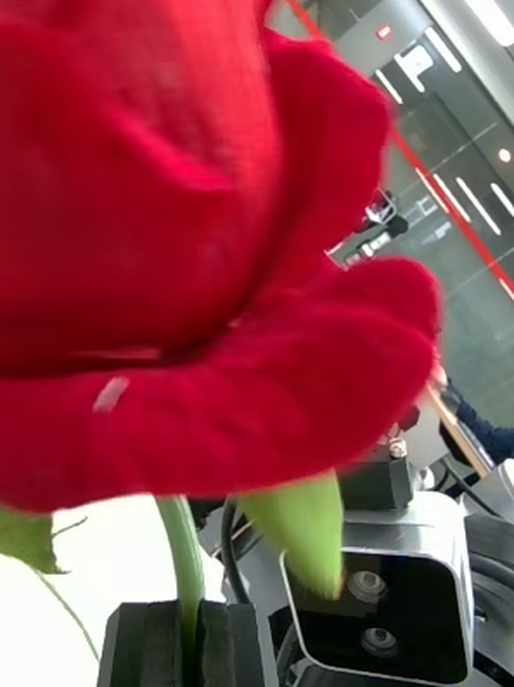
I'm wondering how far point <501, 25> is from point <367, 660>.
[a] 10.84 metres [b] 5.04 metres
b
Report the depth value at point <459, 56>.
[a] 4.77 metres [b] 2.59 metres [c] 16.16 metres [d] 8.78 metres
a
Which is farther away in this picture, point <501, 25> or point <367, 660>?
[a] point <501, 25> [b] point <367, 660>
a
